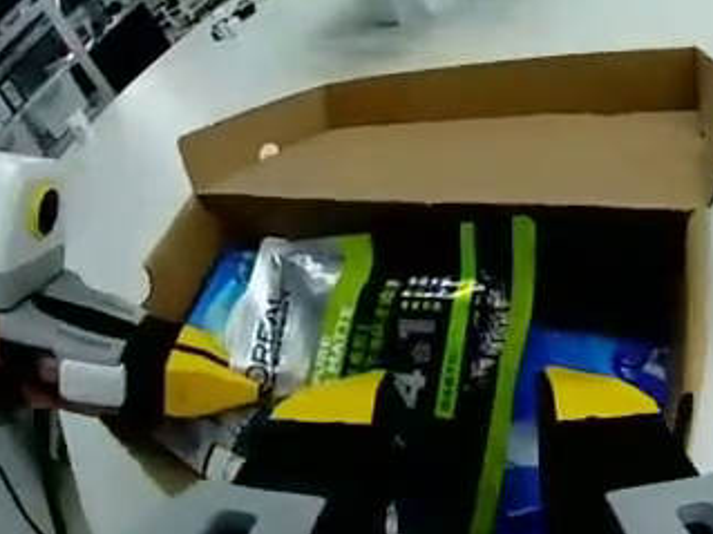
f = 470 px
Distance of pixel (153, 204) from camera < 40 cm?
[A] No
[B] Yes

A

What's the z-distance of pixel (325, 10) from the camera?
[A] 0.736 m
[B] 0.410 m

A

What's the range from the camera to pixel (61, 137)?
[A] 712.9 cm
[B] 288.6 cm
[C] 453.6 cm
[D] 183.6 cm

D

